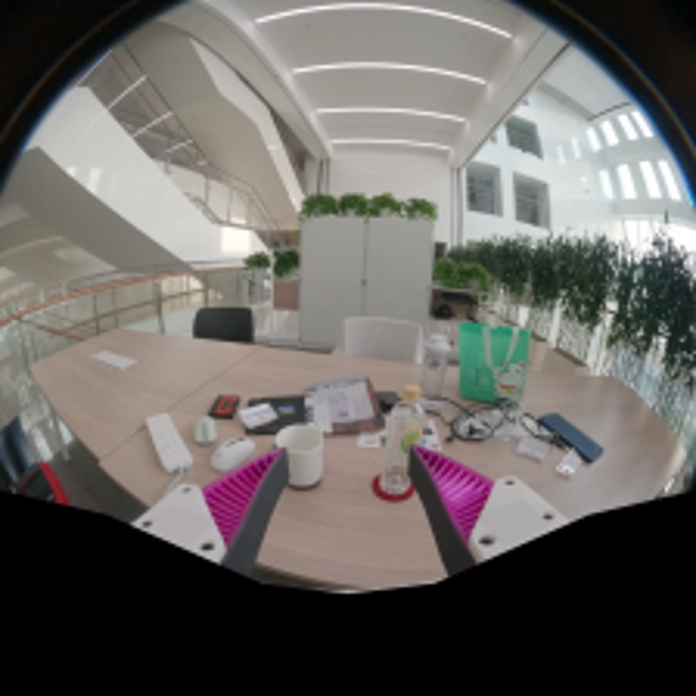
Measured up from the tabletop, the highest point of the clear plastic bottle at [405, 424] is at 8.4 inches.
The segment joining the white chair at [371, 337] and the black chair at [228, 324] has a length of 39.5 inches.
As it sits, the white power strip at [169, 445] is 1.4 inches tall.
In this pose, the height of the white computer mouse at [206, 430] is 1.6 inches.
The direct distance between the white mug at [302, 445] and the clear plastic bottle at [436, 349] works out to 19.7 inches.
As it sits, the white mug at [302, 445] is 4.1 inches tall.
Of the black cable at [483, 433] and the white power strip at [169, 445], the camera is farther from the black cable.
